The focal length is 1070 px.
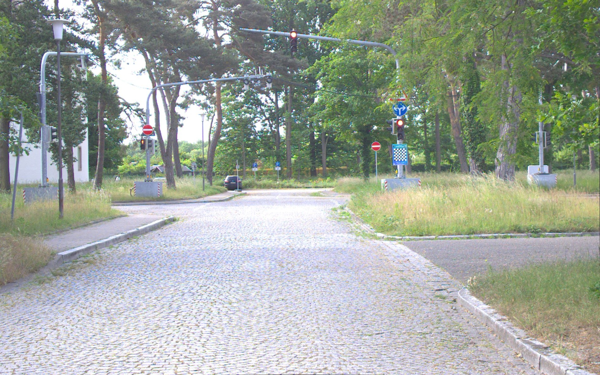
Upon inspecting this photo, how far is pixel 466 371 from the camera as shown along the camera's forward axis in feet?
27.6

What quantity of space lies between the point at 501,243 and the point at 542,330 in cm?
1216

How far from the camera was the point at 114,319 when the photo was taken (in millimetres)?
11275

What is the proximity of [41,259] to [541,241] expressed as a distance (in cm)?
1047

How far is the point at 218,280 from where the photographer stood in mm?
14982

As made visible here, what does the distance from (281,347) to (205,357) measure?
79 centimetres

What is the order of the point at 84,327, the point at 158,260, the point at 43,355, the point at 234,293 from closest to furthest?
1. the point at 43,355
2. the point at 84,327
3. the point at 234,293
4. the point at 158,260

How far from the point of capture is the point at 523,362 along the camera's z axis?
8902 mm

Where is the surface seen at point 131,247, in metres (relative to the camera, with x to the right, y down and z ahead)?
(-3.60, 1.36, 23.14)

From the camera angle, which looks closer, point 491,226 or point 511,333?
point 511,333

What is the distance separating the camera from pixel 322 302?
12.4 meters

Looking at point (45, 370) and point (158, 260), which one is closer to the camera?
point (45, 370)

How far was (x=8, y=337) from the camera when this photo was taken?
34.0 ft

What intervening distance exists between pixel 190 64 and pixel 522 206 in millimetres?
38590

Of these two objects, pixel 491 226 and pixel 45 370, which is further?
pixel 491 226

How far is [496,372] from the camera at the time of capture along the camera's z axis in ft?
27.6

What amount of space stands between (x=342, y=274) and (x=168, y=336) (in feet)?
20.4

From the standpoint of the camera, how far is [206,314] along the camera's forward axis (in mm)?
11367

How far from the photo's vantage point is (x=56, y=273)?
1749 cm

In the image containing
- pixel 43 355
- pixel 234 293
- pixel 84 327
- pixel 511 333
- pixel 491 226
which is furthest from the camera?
pixel 491 226

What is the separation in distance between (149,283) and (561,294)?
6.33 m

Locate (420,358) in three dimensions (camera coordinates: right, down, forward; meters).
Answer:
(1.01, 1.43, 8.85)

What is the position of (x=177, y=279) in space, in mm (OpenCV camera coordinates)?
(-1700, 1349, 15115)
